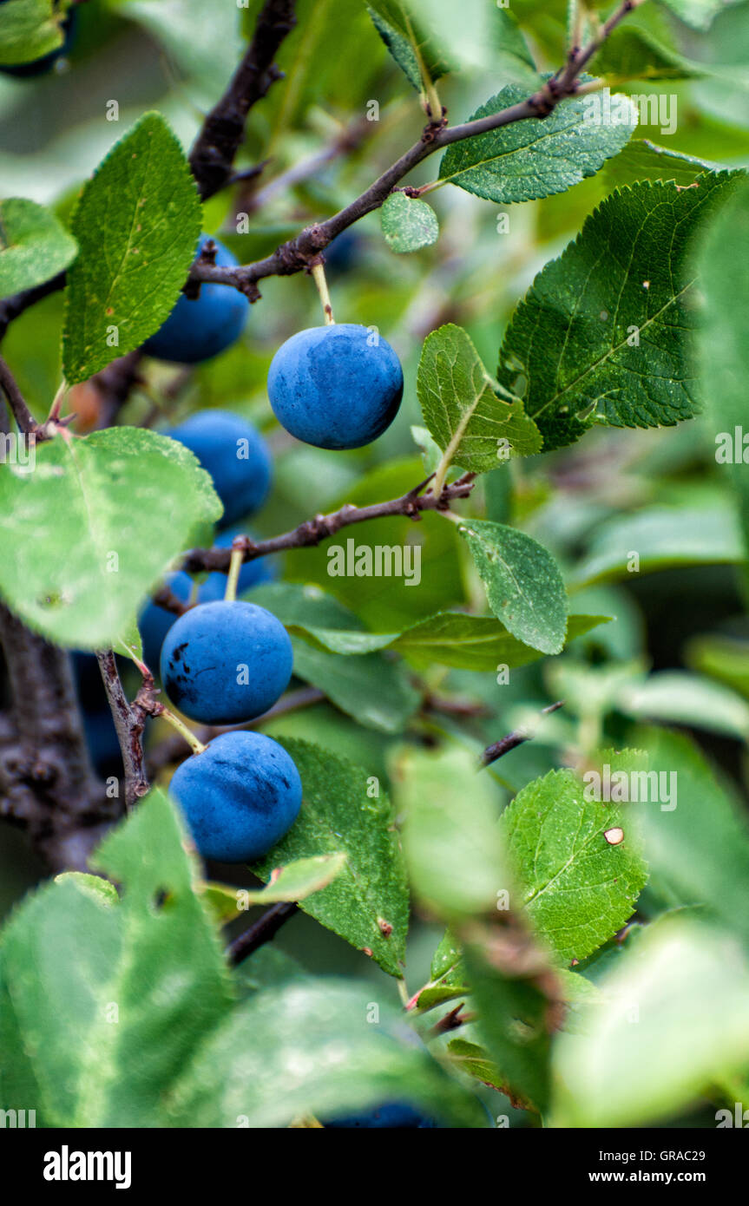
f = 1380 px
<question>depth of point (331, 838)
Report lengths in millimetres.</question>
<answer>129 millimetres.</answer>
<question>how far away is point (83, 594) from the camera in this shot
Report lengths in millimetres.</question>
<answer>100 millimetres.</answer>
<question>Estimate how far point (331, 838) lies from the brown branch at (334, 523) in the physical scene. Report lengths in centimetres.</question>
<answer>3.2 centimetres.</answer>
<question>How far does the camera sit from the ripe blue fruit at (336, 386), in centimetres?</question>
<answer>12.5 centimetres.</answer>
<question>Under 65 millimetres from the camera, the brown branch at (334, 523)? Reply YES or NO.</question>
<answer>NO.</answer>
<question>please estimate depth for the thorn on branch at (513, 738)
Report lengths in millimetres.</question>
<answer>122 millimetres.</answer>
